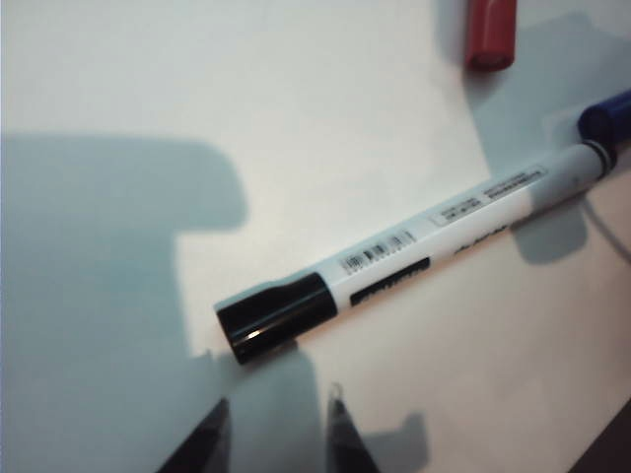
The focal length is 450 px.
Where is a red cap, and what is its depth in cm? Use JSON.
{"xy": [491, 32], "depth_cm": 14.3}
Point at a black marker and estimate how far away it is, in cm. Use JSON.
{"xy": [405, 262], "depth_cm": 13.3}
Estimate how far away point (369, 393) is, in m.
0.142
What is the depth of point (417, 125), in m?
0.149
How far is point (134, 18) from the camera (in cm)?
12.7
